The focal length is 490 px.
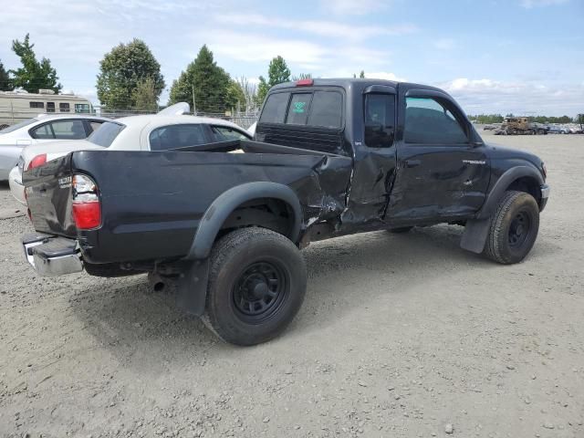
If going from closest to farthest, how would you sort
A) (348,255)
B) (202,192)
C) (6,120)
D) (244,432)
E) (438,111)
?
(244,432) → (202,192) → (438,111) → (348,255) → (6,120)

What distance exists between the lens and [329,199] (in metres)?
3.99

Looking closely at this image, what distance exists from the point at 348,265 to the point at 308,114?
1.75 metres

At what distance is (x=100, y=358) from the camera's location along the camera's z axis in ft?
10.9

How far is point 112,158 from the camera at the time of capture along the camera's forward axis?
113 inches

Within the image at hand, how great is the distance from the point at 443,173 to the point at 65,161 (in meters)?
3.38

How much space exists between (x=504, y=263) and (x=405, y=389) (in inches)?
117

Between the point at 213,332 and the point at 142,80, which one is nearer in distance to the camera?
the point at 213,332

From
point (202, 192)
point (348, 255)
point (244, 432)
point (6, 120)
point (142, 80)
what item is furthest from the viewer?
point (142, 80)

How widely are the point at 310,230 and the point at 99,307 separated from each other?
74.8 inches

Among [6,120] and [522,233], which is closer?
[522,233]

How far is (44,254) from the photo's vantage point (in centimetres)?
301

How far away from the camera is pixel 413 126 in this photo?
461 centimetres

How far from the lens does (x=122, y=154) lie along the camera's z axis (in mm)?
2904

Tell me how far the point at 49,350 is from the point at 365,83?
3.31m

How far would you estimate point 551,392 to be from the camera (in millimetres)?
3031

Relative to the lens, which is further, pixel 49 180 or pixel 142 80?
pixel 142 80

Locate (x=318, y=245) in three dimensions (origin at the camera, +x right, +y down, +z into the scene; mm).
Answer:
(331, 331, 6176)

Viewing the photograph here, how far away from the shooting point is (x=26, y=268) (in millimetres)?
4992

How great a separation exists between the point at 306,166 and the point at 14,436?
2541mm

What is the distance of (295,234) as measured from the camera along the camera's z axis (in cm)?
385

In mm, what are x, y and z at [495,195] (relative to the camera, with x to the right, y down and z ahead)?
(2194, -250, 5223)

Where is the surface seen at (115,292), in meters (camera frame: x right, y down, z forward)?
(-1.61, 0.67, 4.44)
